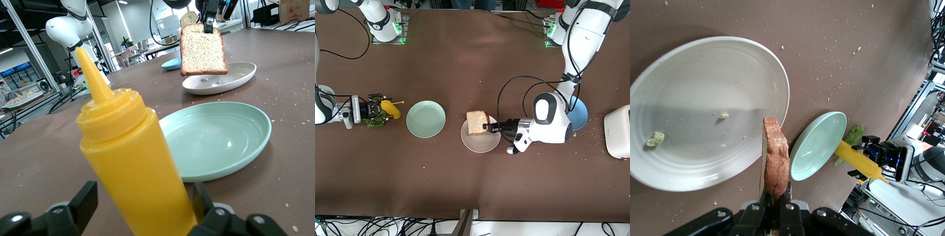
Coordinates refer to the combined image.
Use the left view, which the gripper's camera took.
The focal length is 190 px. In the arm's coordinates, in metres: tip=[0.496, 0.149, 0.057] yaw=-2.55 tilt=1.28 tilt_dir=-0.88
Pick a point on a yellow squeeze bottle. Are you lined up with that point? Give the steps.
Yellow squeeze bottle: at (133, 162)
Going straight down, the gripper lands at: (168, 233)
Error right in the image ≈ 0.017 m, ignoring height (the point only appears left of the landing spot because of the viewpoint)
Error up in the image ≈ -0.046 m, ignoring height (the point only appears above the landing spot because of the viewpoint)
Image right, in the arm's axes = (cos(yaw), sin(yaw)) = (cos(-2.55), sin(-2.55)) = (-0.830, -0.558)
Image up, in the arm's axes = (-sin(yaw), cos(yaw)) = (0.558, -0.830)
Move = error right · image right + error up · image up = 0.017 · (-0.830, -0.558) + (-0.046) · (0.558, -0.830) = (-0.040, 0.029) m
Target = tip + move = (0.496, 0.149) + (-0.040, 0.029) = (0.456, 0.178) m
Distance to move = √((-0.040)² + 0.029²) = 0.049 m
Lined up (within 0.02 m)? 0.049 ≥ 0.02, so no
